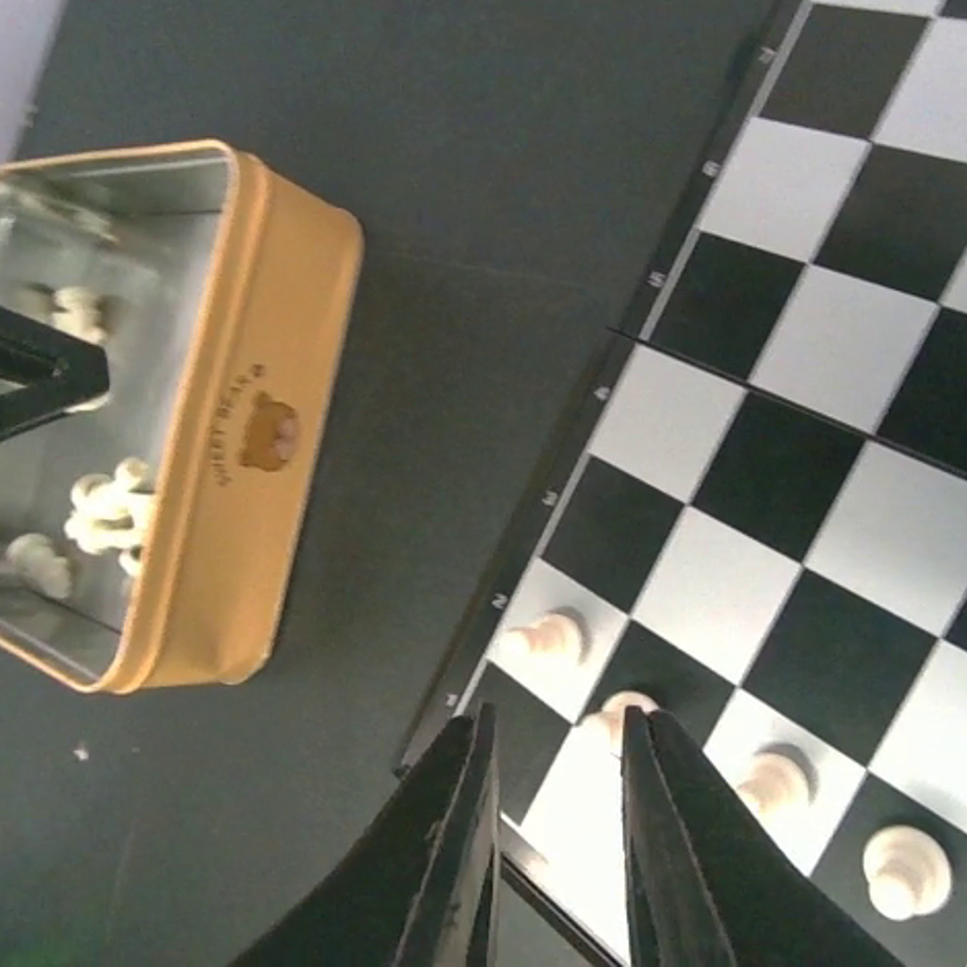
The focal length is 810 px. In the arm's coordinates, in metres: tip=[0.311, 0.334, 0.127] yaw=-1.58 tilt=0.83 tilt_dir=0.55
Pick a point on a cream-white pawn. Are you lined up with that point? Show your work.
Cream-white pawn: pixel (908, 869)
Spot straight below the gripper: (784, 706)
Offset right in the picture ≈ 0.025 m
Offset up in the picture ≈ -0.028 m
Picture right, in the arm's axes = (cos(yaw), sin(yaw)) = (cos(-1.58), sin(-1.58)) = (-0.009, -1.000)
Picture up, in the arm's axes = (-sin(yaw), cos(yaw)) = (1.000, -0.009)
Move = offset right × picture right + offset up × picture up = 0.025 × (-0.009, -1.000) + (-0.028) × (1.000, -0.009) = (-0.028, -0.025) m
Goal = tip + move = (0.311, 0.334) + (-0.028, -0.025) = (0.283, 0.309) m
Distance to move = √((-0.028)² + (-0.025)²) = 0.038 m
Lined up (within 0.02 m)? 0.038 ≥ 0.02, so no
